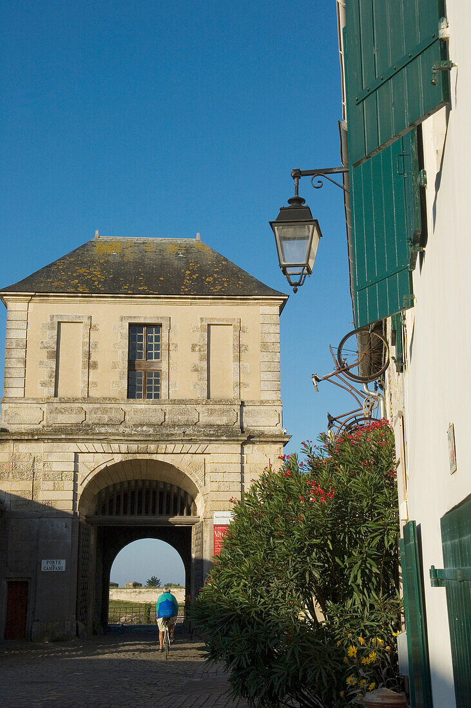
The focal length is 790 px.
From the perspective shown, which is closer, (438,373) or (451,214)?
(451,214)

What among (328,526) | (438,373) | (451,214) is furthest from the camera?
(328,526)

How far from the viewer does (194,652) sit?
588 inches

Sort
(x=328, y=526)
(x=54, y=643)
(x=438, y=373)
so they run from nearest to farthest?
(x=438, y=373)
(x=328, y=526)
(x=54, y=643)

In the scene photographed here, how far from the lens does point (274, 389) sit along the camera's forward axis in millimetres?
18469

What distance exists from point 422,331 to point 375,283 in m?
1.02

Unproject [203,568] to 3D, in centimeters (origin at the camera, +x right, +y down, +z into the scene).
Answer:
(-70, 465, 1716)

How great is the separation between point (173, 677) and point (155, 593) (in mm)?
27371

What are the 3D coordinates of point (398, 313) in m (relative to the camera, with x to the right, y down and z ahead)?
(1.22, -0.31, 5.92)

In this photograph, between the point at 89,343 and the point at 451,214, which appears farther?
the point at 89,343

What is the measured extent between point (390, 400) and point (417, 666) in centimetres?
445

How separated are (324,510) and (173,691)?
4.05 m

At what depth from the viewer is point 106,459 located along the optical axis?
17.6m

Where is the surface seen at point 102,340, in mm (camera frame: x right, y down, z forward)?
(-3127, -326, 18625)

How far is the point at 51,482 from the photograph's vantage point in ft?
57.1

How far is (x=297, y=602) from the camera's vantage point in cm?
744

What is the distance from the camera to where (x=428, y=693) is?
16.2 feet

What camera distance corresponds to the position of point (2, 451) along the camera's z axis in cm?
1745

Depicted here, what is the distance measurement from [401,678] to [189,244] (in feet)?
51.5

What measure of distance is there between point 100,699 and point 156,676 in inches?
98.8

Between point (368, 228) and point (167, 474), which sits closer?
point (368, 228)

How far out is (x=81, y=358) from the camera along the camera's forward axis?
18375 mm

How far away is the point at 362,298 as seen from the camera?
5.61m
